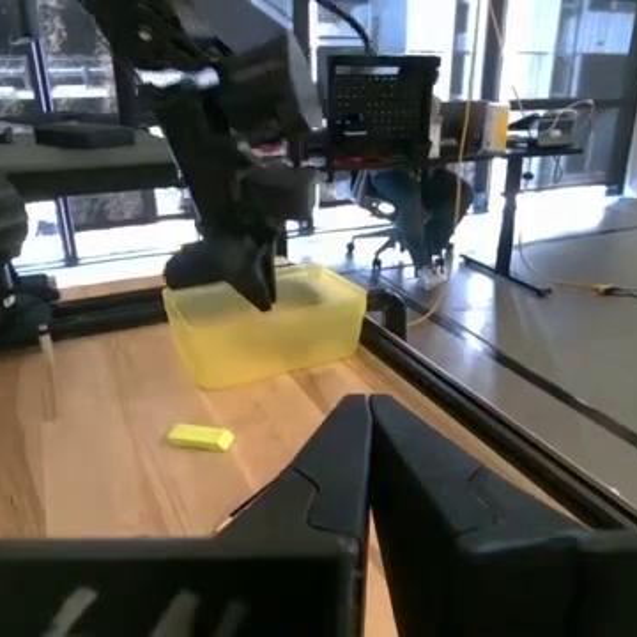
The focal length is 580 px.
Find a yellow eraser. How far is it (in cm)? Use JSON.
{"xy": [191, 436], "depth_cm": 45.7}
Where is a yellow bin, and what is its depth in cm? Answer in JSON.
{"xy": [243, 344], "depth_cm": 52.8}
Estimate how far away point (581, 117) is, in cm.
286.5
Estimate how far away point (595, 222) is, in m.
4.47
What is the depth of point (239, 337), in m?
0.52
